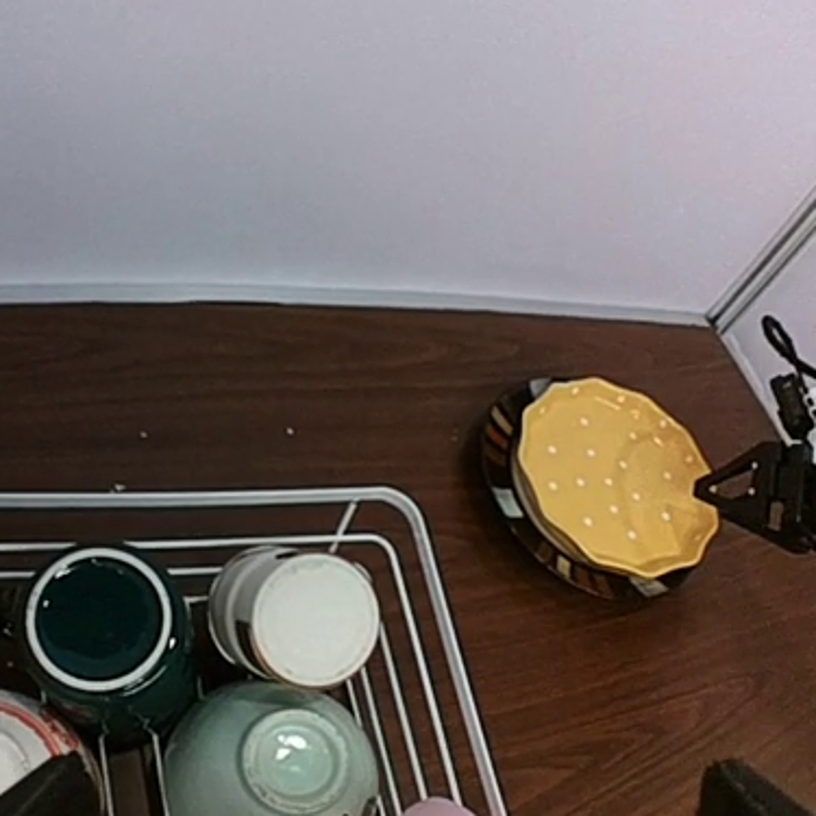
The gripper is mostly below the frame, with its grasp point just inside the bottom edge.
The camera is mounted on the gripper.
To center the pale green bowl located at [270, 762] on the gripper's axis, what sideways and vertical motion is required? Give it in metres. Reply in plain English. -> The alignment correction needed for the pale green bowl located at [270, 762] in gripper coordinates is 0.058 metres left and 0.188 metres down.
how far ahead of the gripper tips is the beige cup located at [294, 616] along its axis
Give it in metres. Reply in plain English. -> The forward distance from the fingertips along the gripper's pointing direction to the beige cup located at [294, 616] is 0.206 metres.
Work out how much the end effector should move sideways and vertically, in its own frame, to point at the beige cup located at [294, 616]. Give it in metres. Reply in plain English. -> The sideways and vertical offset from the gripper's axis to the beige cup located at [294, 616] is 0.047 metres left and 0.131 metres down.
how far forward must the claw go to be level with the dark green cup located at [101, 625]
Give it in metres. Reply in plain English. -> The dark green cup located at [101, 625] lies ahead of the gripper tips, along the gripper axis, by 0.179 metres.
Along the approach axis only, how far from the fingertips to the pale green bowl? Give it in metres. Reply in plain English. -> The forward offset of the pale green bowl from the gripper's fingertips along the gripper's pointing direction is 0.163 metres.
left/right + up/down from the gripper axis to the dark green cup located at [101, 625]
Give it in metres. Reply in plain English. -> To line the gripper up with the dark green cup located at [101, 625] in its own frame, it should move 0.133 metres left and 0.121 metres down.
